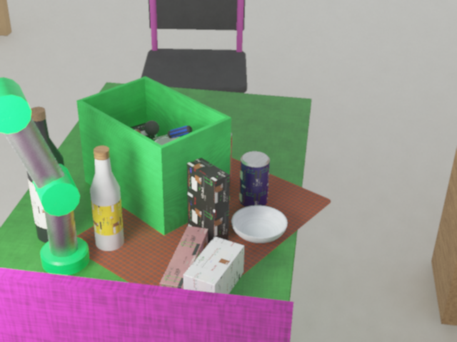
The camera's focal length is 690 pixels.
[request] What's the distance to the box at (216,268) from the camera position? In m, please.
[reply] 1.30
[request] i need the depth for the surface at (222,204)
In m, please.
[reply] 1.42
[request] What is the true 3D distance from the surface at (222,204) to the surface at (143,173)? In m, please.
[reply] 0.19
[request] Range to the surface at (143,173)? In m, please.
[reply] 1.47
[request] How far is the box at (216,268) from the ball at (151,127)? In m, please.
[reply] 0.44
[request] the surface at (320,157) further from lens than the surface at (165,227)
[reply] yes
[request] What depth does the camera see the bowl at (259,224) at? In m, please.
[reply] 1.53
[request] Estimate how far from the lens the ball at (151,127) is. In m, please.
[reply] 1.59
